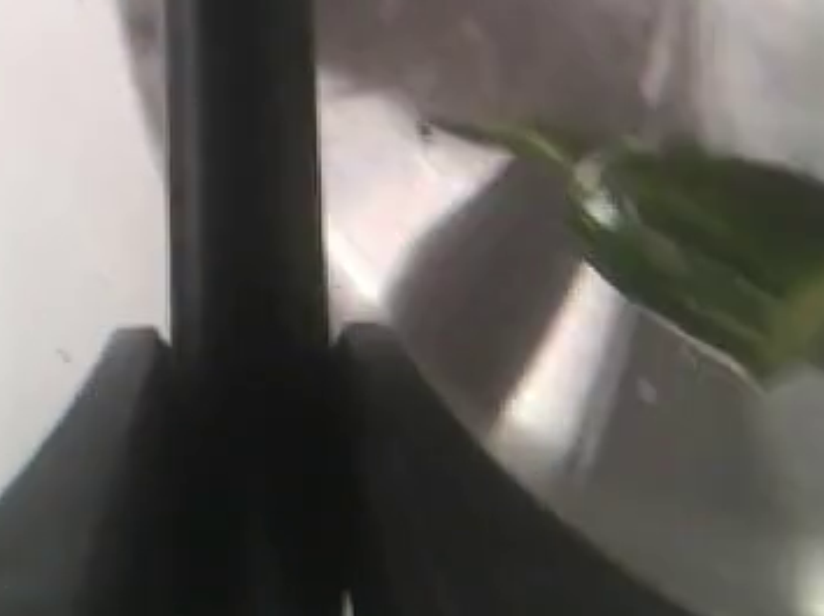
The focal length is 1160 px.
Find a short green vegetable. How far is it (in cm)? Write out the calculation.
Position in the image: (769, 263)
Endpoints: (641, 305), (708, 152)
Size in pixels = √((708 - 641)² + (305 - 152)²) = 167 px
True size ≈ 2.8 cm
Distance = focal length · true size / size in pixels = 1160 · 2.8 / 167 = 19.4 cm
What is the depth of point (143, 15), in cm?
29.1
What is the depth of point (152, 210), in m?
0.303
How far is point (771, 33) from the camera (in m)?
0.191
